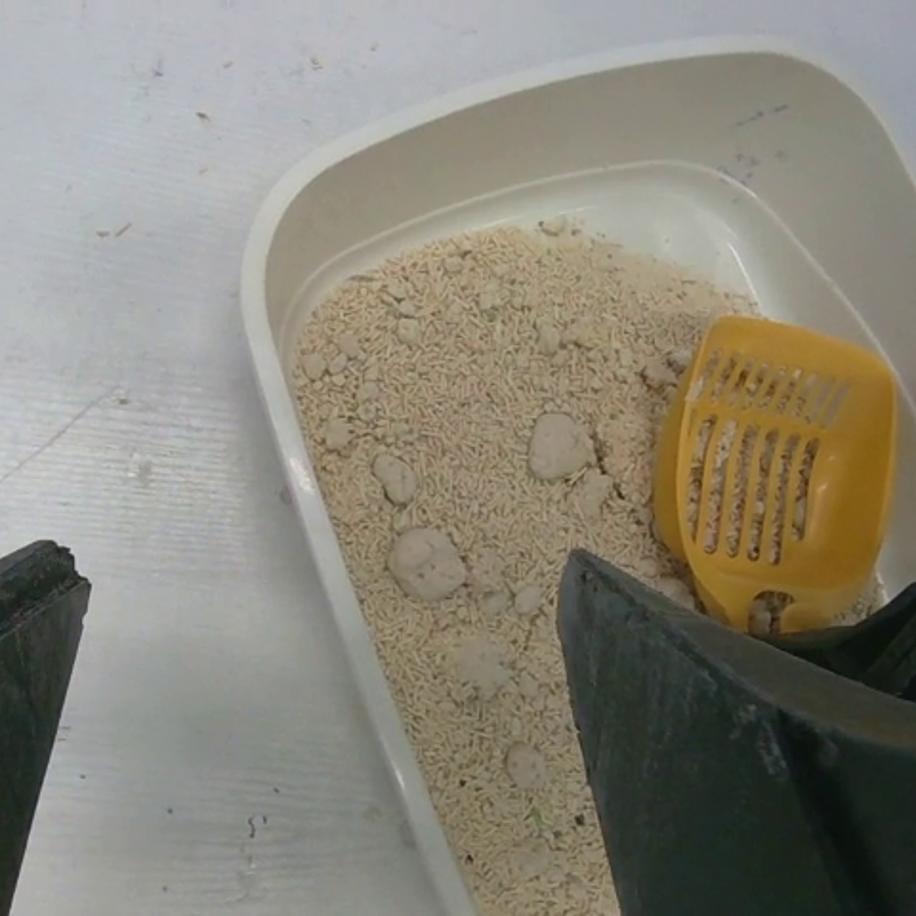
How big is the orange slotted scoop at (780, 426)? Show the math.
Physical size ≈ 11.2 cm
Edge pixels: (757, 602), (794, 328)
Size in the image = √((794 - 757)² + (602 - 328)²) = 276 px
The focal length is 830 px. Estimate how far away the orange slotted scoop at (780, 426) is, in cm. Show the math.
Distance from the camera = focal length × physical size / size in the image = 830 × 11.2 / 276 = 33.7 cm
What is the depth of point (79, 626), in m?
0.148
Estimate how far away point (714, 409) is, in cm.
34.0
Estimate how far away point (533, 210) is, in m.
0.373
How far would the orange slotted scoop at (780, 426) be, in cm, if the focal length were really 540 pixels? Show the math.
Distance from the camera = focal length × physical size / size in the image = 540 × 11.2 / 276 = 21.9 cm
